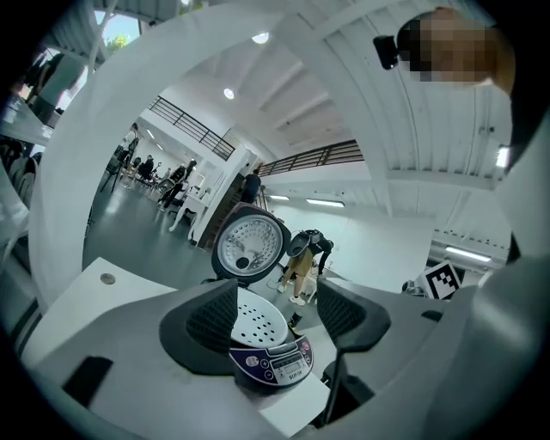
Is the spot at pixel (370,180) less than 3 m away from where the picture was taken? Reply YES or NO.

YES

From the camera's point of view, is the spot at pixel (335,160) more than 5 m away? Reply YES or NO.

NO

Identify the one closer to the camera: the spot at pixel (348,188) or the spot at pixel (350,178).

The spot at pixel (350,178)

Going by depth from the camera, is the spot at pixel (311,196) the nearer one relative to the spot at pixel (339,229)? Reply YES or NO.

NO

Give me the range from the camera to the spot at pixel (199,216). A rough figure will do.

2.3 m

